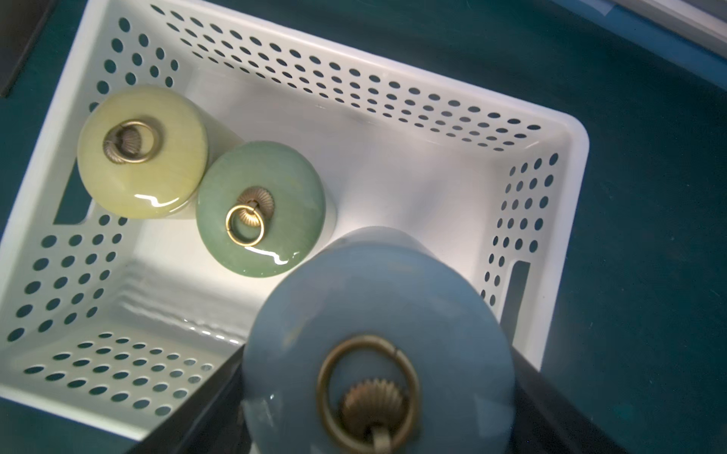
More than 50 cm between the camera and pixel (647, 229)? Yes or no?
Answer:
no
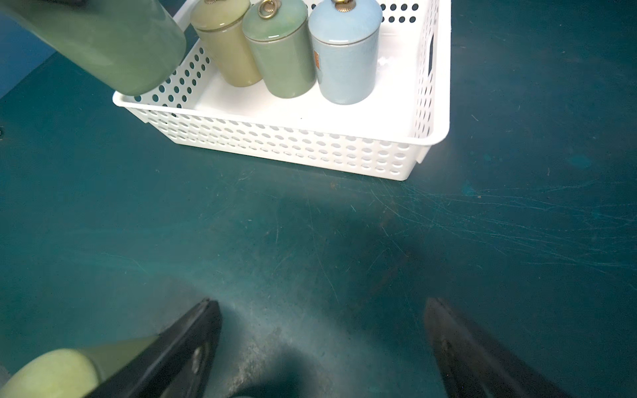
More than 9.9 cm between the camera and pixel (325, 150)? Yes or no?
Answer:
yes
